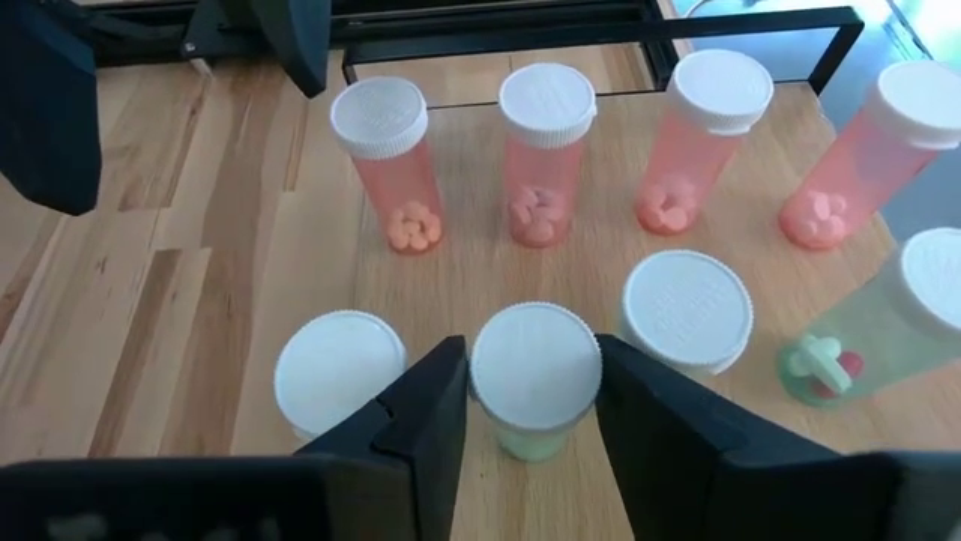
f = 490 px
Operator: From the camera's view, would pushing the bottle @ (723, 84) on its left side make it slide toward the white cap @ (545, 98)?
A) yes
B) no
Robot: B
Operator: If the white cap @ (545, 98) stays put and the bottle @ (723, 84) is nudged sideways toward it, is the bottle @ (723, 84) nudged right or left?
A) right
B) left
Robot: B
